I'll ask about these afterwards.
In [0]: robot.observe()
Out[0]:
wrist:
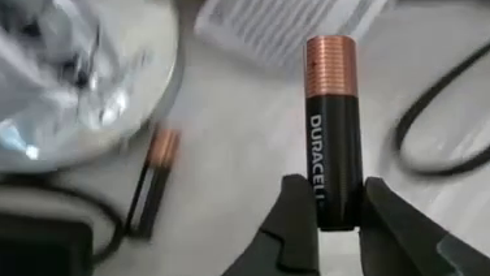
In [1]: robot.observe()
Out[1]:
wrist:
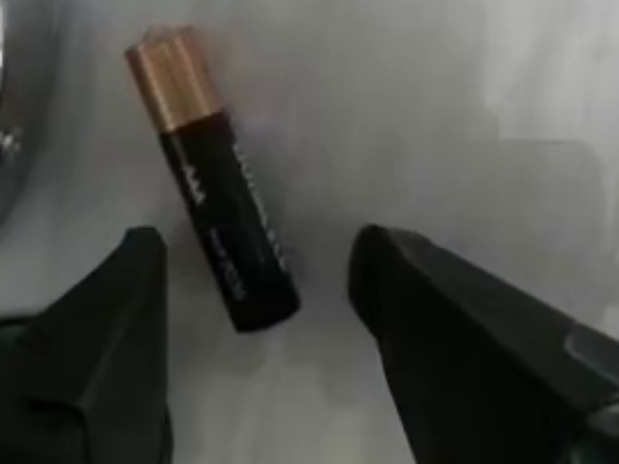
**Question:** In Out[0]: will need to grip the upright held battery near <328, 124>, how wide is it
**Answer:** 1.3 cm

